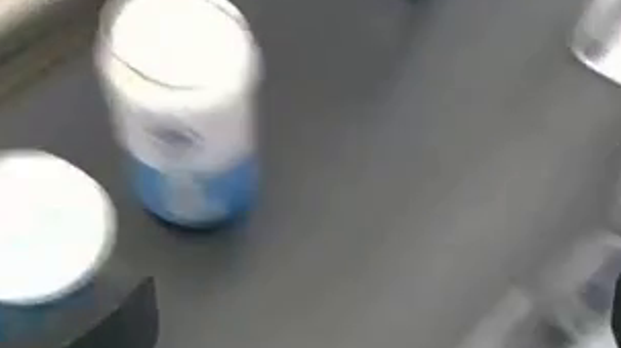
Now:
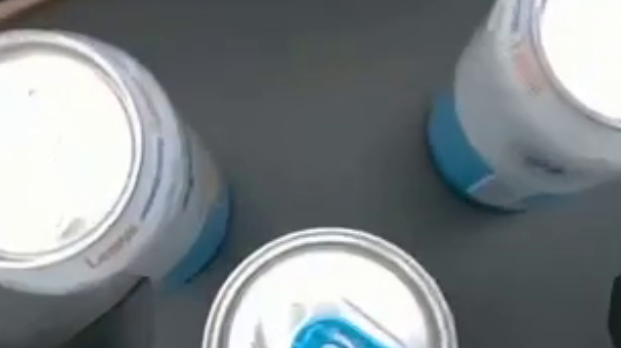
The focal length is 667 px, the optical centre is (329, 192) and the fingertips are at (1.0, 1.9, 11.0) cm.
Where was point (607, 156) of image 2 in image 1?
[207, 103]
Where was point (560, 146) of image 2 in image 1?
[174, 113]
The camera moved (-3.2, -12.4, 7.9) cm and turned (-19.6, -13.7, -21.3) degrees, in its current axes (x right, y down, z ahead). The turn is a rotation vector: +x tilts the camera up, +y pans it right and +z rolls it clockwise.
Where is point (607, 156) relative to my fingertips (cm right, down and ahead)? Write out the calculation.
Match in image 1: (207, 103)
Lens distortion: small
With the camera's turn undone = (207, 103) rotated by (19.6, 13.7, 21.3) degrees = (452, -158)
Shift in y = -158 - 156 = -314 px
Pixels from centre = -158 - 192 = -350 px
Depth = (focal length * move down - pixels from centre * move ahead) / shift = (667 * (-12.4) - (-350) * 7.9) / (-314) = (-8270.8 - (-2765)) / (-314) = -5505.8 / (-314) = 17.5 cm
Right of the camera = (x - centre x) * depth / focal length = (607 - 329) * 17.5 / 667 = 7.3 cm
Down from the camera = (y - centre y) * depth / focal length = (156 - 192) * 17.5 / 667 = -0.9 cm
From the fingertips = (right, down, depth) - fingertips = (7.3, -0.9, 17.5) - (1.0, 1.9, 11.0) = (6.3, -2.8, 6.5) cm
Between the fingers? no
